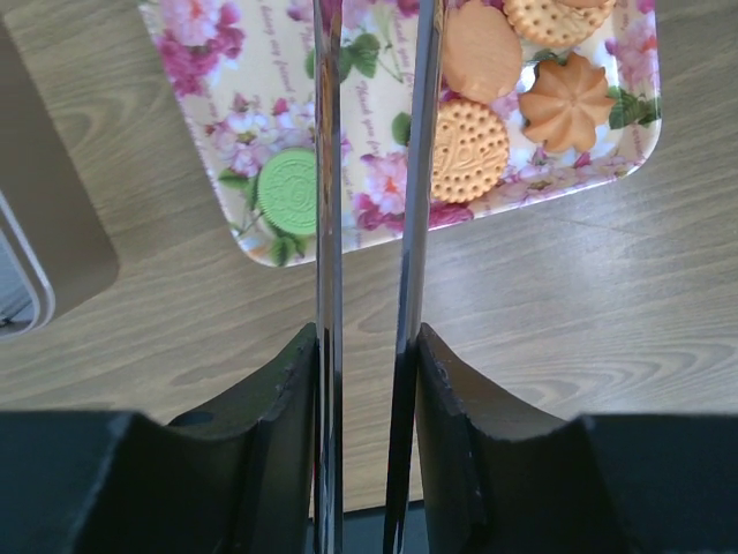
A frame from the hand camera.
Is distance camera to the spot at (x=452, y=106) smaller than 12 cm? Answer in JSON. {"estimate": false}
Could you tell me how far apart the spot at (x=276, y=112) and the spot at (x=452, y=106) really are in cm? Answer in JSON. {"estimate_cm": 8.8}
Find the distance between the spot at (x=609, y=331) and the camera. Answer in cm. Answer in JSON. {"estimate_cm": 25.8}
